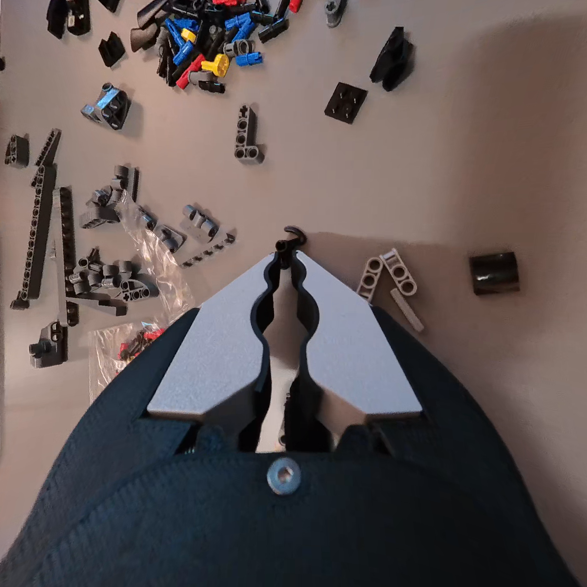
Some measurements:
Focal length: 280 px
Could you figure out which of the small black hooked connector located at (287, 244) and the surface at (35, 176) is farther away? The surface at (35, 176)
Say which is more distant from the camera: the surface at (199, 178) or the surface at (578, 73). The surface at (199, 178)
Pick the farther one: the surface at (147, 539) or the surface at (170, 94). The surface at (170, 94)
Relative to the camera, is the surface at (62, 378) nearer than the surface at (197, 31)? No
